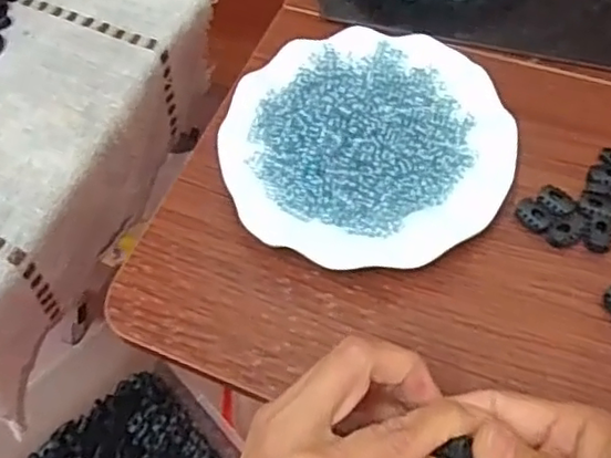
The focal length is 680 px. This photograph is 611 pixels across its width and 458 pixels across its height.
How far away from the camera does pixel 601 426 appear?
0.970ft

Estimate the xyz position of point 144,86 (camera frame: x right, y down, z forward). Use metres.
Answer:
(-0.132, -0.117, 0.538)

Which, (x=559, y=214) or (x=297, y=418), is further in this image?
(x=559, y=214)

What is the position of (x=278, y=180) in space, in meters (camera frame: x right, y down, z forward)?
(-0.017, -0.032, 0.424)

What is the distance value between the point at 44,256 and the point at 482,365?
306mm

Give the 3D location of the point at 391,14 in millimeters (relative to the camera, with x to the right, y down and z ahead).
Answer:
(65, -164, 500)

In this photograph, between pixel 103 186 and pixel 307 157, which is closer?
pixel 307 157

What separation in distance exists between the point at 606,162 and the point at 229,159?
0.788ft

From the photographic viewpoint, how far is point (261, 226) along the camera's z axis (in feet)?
1.336

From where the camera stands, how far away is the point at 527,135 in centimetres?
44.9

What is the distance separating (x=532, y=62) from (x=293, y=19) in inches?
7.31

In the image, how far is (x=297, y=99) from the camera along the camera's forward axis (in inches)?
17.42

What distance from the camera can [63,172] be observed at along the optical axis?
49.3 cm

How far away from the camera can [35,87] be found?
529mm

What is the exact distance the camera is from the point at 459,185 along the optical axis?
1.393 feet

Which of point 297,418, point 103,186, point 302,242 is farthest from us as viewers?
point 103,186

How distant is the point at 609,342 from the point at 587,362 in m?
0.017

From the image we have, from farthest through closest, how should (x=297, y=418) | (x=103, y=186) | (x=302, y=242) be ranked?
(x=103, y=186)
(x=302, y=242)
(x=297, y=418)

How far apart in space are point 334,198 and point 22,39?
0.333 m

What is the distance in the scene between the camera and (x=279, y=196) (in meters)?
0.420

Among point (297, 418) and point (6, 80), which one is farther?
point (6, 80)

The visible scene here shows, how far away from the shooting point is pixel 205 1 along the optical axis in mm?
582

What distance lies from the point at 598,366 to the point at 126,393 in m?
0.643
